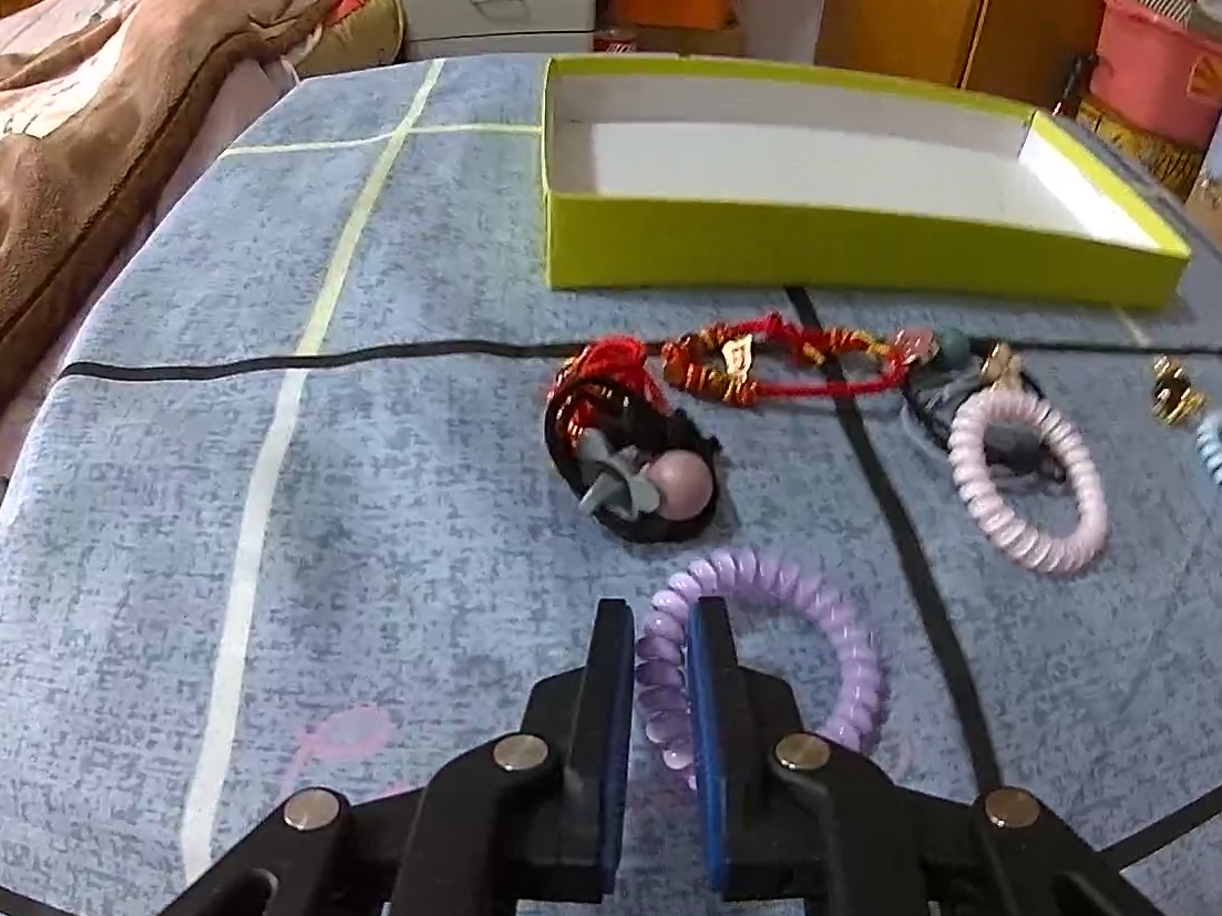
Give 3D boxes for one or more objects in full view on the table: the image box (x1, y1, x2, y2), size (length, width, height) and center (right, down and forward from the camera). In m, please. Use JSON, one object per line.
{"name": "black hair tie", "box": [544, 373, 721, 544], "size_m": [0.040, 0.026, 0.020], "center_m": [0.004, 0.002, 0.151]}

